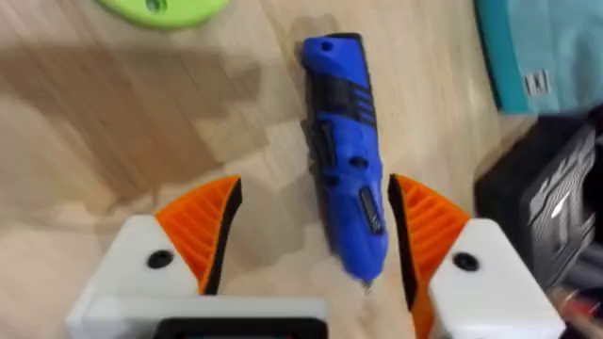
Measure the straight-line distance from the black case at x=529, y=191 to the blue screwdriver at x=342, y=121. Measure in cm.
approx 26.5 centimeters
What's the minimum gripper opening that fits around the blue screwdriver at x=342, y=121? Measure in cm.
Best guess: 4.6 centimeters.
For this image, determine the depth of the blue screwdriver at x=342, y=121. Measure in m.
0.237 meters or so.
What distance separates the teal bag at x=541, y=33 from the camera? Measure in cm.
Estimated at 31.5 centimeters.
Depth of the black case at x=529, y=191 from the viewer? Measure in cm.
Estimated at 37.5 centimeters.
